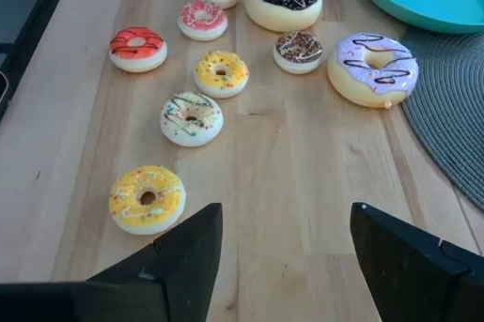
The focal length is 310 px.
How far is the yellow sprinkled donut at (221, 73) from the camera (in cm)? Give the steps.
True span ≈ 4.7 cm
Opposite edges: (194, 74), (248, 74)
Span in pixels = 248 - 194 = 54 px
Depth = focal length * true span / span in pixels = 310 * 4.7 / 54 = 27.0 cm
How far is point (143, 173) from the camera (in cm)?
21.0
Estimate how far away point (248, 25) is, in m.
0.330
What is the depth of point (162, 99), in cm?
26.6
